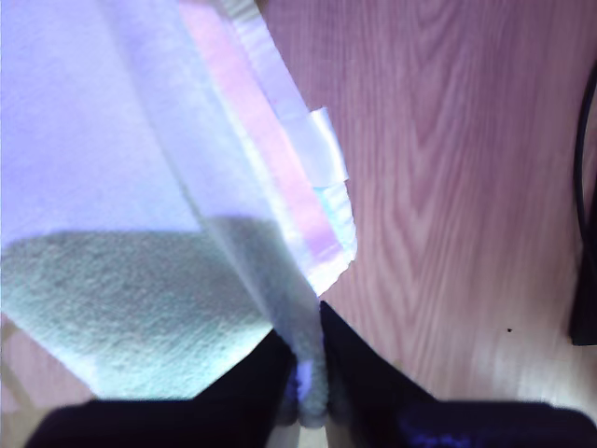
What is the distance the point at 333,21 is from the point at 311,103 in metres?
0.038

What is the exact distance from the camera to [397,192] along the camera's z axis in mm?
220

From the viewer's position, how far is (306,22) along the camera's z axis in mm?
184

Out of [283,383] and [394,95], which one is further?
[394,95]

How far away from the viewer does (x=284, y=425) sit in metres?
0.088

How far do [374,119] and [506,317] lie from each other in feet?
0.530

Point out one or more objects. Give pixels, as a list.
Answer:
- white tag (328, 155)
- folded towel (92, 141)

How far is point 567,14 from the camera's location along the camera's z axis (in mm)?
265

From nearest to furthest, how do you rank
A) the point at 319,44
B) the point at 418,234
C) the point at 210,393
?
the point at 210,393 < the point at 319,44 < the point at 418,234

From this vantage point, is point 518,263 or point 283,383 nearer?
point 283,383

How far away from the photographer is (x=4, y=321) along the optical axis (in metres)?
0.145

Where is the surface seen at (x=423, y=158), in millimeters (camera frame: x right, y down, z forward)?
(64, -36, 225)

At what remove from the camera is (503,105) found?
0.815 ft

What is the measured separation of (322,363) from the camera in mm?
101

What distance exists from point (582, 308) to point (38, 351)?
0.335m

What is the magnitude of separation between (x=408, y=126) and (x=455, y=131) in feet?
0.111

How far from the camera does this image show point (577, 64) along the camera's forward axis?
0.276 meters

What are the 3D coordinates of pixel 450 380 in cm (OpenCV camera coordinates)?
(8.8, 9.3, 25.5)
